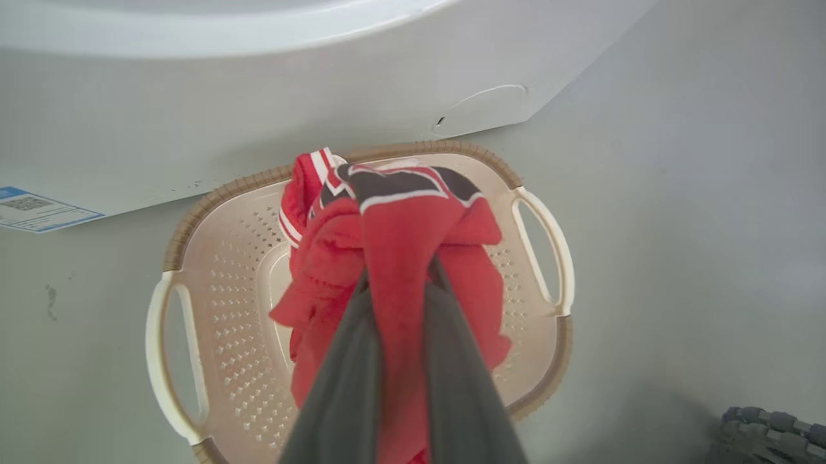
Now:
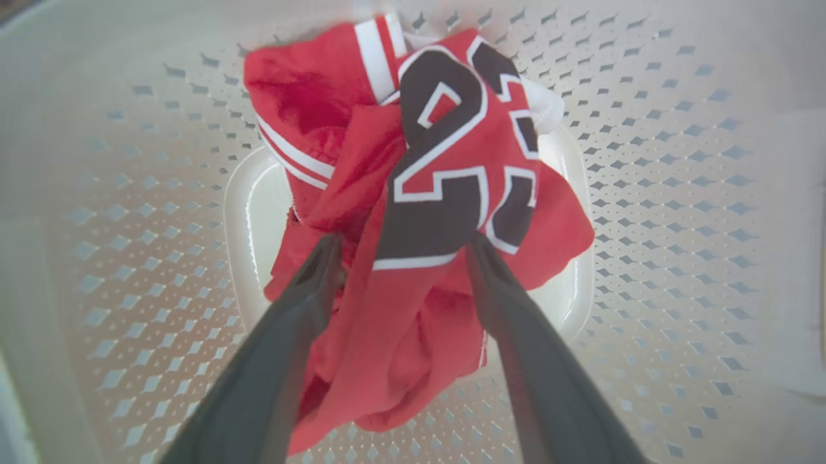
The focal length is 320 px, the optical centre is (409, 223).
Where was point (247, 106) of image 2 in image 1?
[273, 225]
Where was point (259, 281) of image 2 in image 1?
[271, 327]
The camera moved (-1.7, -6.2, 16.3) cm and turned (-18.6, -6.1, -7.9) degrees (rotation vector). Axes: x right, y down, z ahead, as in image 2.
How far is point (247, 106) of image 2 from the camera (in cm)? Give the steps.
In image 1: (273, 225)
Lens distortion: small
With the camera's turn undone = (273, 225) rotated by (18.6, 6.1, 7.9) degrees = (313, 102)
Shift in x = 313 - 247 = 66 px
Pixels from centre = 313 - 409 = -96 px
Depth = (focal length · move right - pixels from centre · move ahead) / shift = (320 · (-1.7) - (-96) · 16.3) / 66 = (-544 - (-1564.8)) / 66 = 1020.8 / 66 = 15.5 cm
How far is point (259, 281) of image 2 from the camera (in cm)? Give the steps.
In image 1: (271, 327)
Lens distortion: small
With the camera's turn undone = (271, 327) rotated by (18.6, 6.1, 7.9) degrees = (309, 202)
Shift in y = 202 - 281 = -79 px
Pixels from centre = 202 - 223 = -21 px
Depth = (focal length · move down - pixels from centre · move ahead) / shift = (320 · (-6.2) - (-21) · 16.3) / (-79) = (-1984 - (-342.3)) / (-79) = -1641.7 / (-79) = 20.8 cm
